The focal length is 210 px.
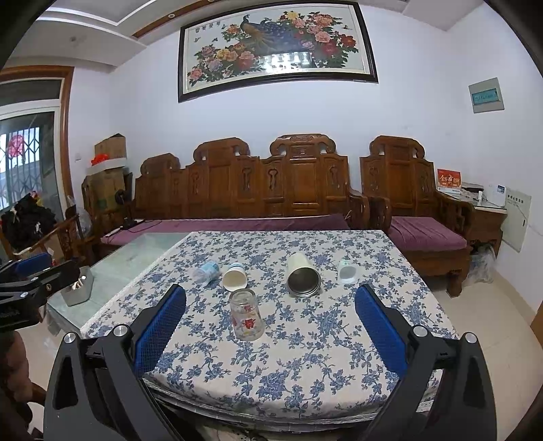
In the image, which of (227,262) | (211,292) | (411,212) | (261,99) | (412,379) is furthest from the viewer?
(261,99)

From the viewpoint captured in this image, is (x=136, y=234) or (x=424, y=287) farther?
(x=136, y=234)

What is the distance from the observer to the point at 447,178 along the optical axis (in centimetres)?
130.3

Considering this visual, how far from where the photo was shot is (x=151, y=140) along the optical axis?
1.823 meters

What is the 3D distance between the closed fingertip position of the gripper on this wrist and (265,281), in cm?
51.5

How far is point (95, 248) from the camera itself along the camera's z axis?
4.992 feet

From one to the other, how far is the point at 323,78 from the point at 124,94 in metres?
2.300

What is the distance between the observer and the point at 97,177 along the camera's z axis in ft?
5.158

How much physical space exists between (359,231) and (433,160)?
4.080 feet

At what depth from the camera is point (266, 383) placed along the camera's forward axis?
11.84 inches

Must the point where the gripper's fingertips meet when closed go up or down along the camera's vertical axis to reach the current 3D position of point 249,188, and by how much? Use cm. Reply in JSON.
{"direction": "up", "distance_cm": 36.6}

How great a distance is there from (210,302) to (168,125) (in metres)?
1.938

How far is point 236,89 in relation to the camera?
60.11 inches

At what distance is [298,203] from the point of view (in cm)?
163.2

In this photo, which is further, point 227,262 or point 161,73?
point 161,73

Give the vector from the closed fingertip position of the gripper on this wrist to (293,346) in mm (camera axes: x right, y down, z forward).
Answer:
(46, 209, 254)

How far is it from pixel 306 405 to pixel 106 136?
10.298 feet

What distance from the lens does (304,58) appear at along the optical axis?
1324mm

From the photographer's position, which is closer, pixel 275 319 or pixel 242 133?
pixel 275 319

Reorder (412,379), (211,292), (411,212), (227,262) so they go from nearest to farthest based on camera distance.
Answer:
(412,379) → (211,292) → (227,262) → (411,212)

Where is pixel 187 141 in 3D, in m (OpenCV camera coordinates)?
(-0.794, -0.830, 1.761)

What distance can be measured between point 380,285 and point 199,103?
1.986 meters

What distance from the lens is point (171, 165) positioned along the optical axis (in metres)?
1.831

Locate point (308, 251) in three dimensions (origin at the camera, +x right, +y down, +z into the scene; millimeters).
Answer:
(148, 90, 797)

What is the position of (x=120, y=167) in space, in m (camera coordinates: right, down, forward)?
(-1.666, -0.684, 1.808)

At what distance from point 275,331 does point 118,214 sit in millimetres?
2069

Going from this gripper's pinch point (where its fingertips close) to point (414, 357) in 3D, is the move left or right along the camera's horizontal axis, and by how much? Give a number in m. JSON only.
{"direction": "right", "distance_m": 0.051}
